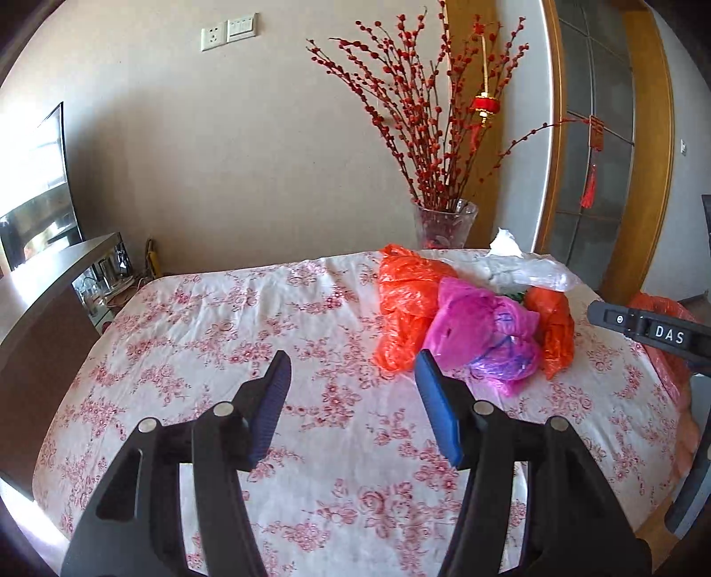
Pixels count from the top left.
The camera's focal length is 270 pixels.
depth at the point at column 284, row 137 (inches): 24.7
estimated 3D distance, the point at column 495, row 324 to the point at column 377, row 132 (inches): 24.5
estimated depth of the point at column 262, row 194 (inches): 28.1
